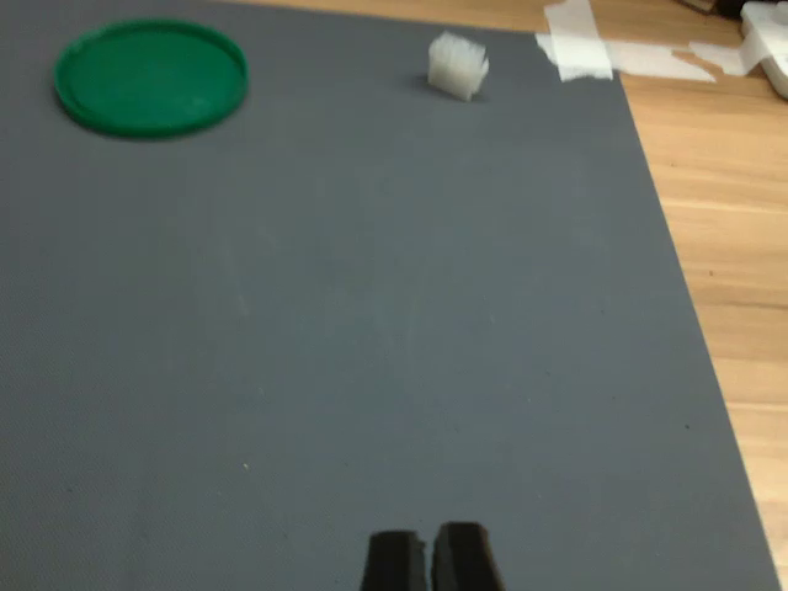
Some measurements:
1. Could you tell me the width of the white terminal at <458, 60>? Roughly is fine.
~0.03 m.
